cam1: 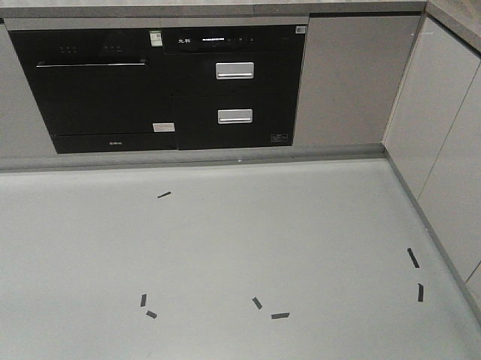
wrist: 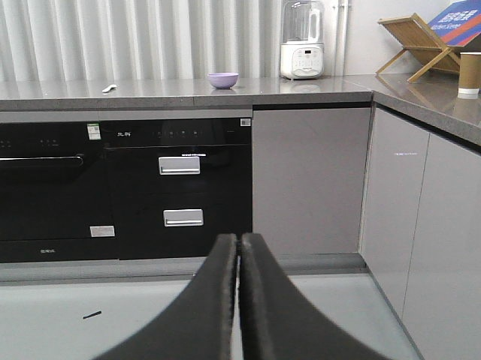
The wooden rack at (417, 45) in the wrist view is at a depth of 1.72 metres.
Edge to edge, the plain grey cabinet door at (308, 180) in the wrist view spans 0.45 metres.
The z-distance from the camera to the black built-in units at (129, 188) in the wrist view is 1.52 metres.
